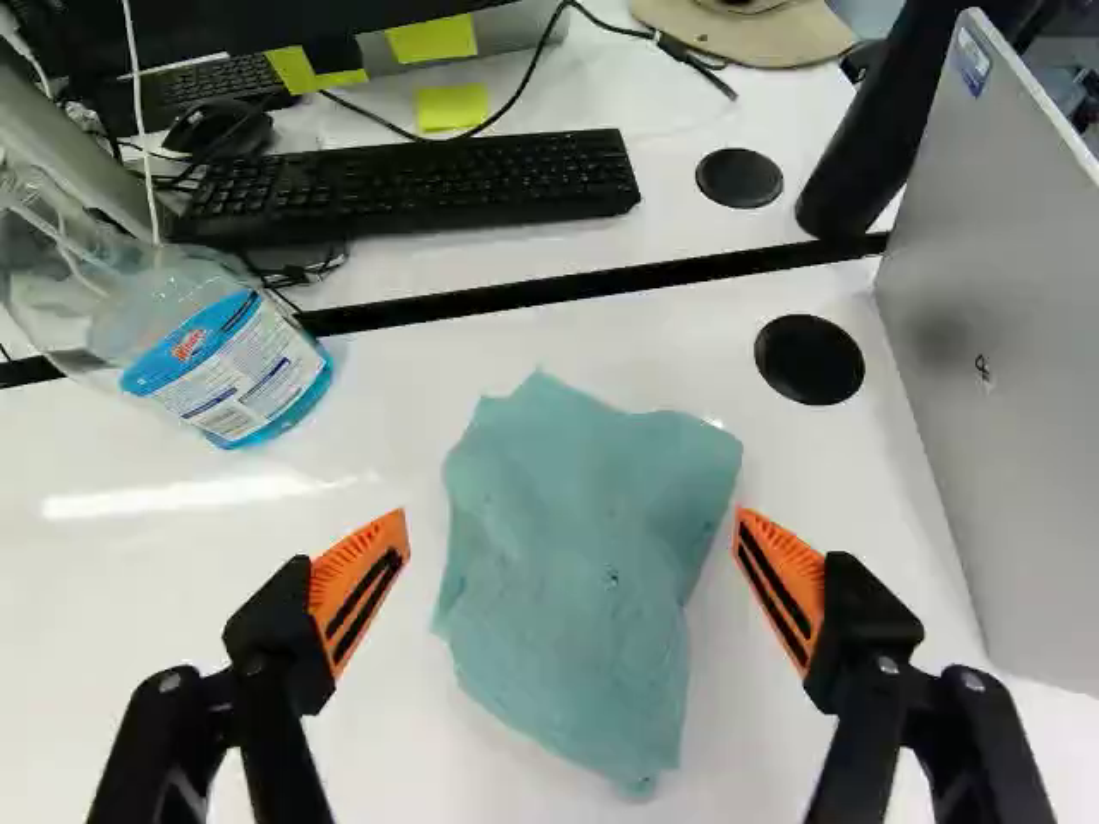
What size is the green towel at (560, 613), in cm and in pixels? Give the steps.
True size ≈ 21.8 cm
Opposite edges: (535, 737), (604, 405)
Size in pixels = √((604 - 535)² + (737 - 405)²) = 339 px
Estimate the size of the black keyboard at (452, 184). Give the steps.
True size ≈ 43.0 cm
Opposite edges: (188, 207), (630, 169)
Size in pixels = √((630 - 188)² + (207 - 169)²) = 444 px
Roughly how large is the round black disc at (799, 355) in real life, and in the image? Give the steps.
True size ≈ 9.0 cm
Opposite edges: (759, 335), (860, 385)
Size in pixels = √((860 - 759)² + (385 - 335)²) = 113 px
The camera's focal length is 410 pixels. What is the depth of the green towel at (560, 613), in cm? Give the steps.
Depth = focal length × true size / size in pixels = 410 × 21.8 / 339 = 26.4 cm
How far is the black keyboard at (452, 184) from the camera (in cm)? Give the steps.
Depth = focal length × true size / size in pixels = 410 × 43.0 / 444 = 39.7 cm
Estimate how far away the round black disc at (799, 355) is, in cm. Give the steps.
Depth = focal length × true size / size in pixels = 410 × 9.0 / 113 = 32.7 cm
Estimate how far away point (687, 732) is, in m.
0.251
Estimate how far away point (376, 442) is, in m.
0.333
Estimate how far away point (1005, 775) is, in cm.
7.8
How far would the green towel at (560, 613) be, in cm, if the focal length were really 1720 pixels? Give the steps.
Depth = focal length × true size / size in pixels = 1720 × 21.8 / 339 = 110.6 cm
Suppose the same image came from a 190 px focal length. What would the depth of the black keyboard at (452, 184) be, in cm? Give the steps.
Depth = focal length × true size / size in pixels = 190 × 43.0 / 444 = 18.4 cm
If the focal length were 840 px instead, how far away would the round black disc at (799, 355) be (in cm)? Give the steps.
Depth = focal length × true size / size in pixels = 840 × 9.0 / 113 = 66.9 cm
